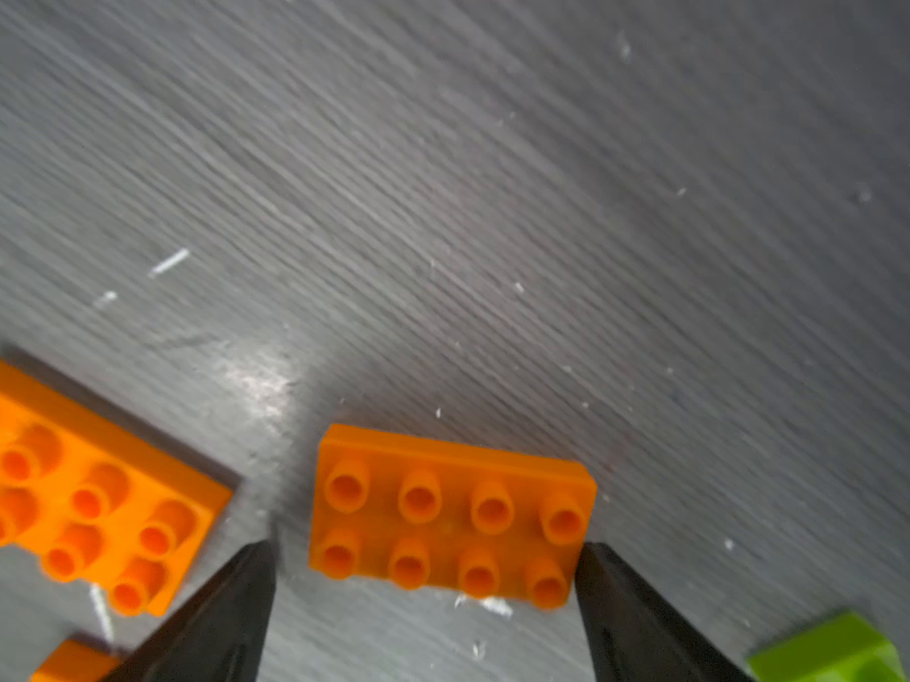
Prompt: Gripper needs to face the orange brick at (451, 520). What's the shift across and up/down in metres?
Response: 0.002m right, 0.019m up

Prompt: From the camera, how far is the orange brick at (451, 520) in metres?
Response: 0.083m

